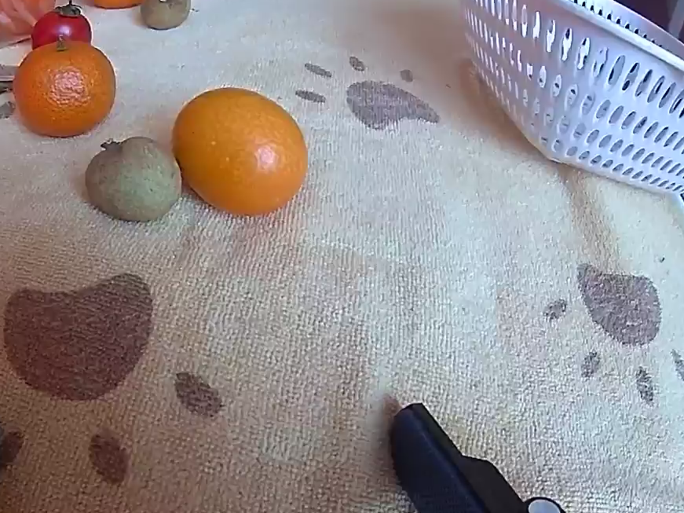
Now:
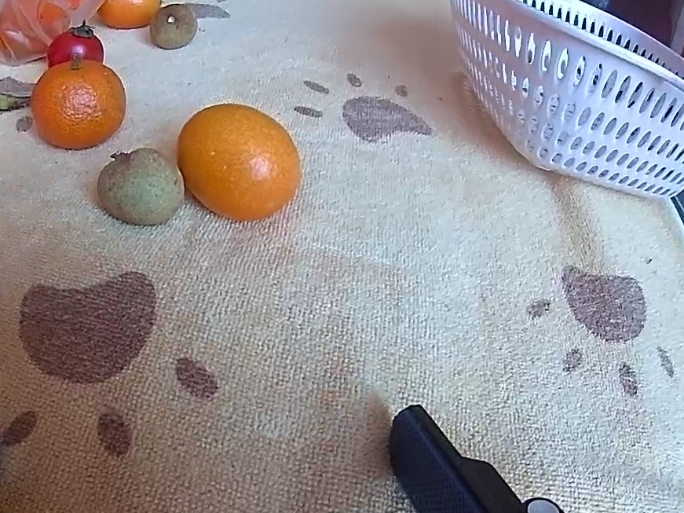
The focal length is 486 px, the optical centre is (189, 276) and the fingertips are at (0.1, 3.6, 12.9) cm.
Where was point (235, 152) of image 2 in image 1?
[239, 142]
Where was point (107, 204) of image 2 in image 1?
[97, 198]
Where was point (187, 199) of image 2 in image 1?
[184, 192]
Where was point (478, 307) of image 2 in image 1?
[495, 310]
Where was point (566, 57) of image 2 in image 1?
[585, 46]
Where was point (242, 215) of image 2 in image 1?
[244, 210]
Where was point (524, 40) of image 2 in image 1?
[542, 27]
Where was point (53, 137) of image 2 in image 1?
[37, 125]
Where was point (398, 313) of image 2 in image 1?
[413, 319]
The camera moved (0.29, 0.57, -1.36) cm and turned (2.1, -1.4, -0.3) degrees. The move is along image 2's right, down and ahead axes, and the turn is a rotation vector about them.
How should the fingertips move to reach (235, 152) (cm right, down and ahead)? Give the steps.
Same point in image 1: (239, 142)
Lens distortion: small
Corrected for the turn = (239, 142) rotated by (-2.1, 1.4, 0.3) degrees = (251, 161)
Disparity in x = 251 - 235 = 16 px
Pixels from centre = 251 - 189 = 62 px
Depth = (focal length * move right - pixels from centre * move ahead) / disparity = (486 * 0.29 - 62 * (-1.36)) / 16 = (140.94 - (-84.32)) / 16 = 225.26 / 16 = 14.1 cm
Right of the camera = (x - centre x) * depth / focal length = (235 - 189) * 14.1 / 486 = 1.3 cm
Down from the camera = (y - centre y) * depth / focal length = (152 - 276) * 14.1 / 486 = -3.6 cm
From the fingertips = (right, down, depth) - fingertips = (1.3, -3.6, 14.1) - (0.1, 3.6, 12.9) = (1.2, -7.2, 1.2) cm
Would closing now pinch that exact spot? no
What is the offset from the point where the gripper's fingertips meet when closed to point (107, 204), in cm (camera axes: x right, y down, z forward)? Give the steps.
Same point in image 1: (97, 198)
Lens distortion: small
Corrected for the turn = (97, 198) rotated by (-2.1, 1.4, 0.3) degrees = (110, 216)
Disparity in y = 216 - 204 = 12 px
Pixels from centre = 216 - 276 = -60 px
Depth = (focal length * move down - pixels from centre * move ahead) / disparity = (486 * 0.57 - (-60) * (-1.36)) / 12 = (277.02 - 81.6) / 12 = 195.42 / 12 = 16.3 cm
Right of the camera = (x - centre x) * depth / focal length = (107 - 189) * 16.3 / 486 = -2.8 cm
Down from the camera = (y - centre y) * depth / focal length = (204 - 276) * 16.3 / 486 = -2.4 cm
From the fingertips = (right, down, depth) - fingertips = (-2.8, -2.4, 16.3) - (0.1, 3.6, 12.9) = (-2.9, -6.0, 3.4) cm
Would closing now pinch that exact spot? no
